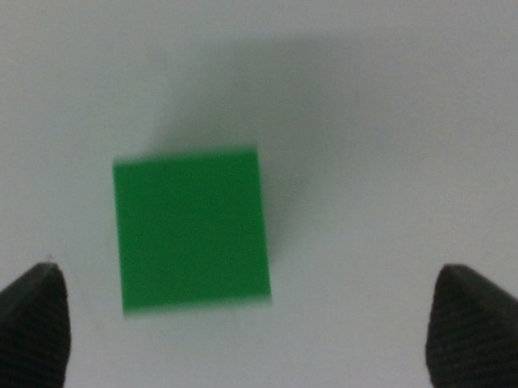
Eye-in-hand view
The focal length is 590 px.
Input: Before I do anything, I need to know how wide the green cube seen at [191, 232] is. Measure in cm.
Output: 4.7
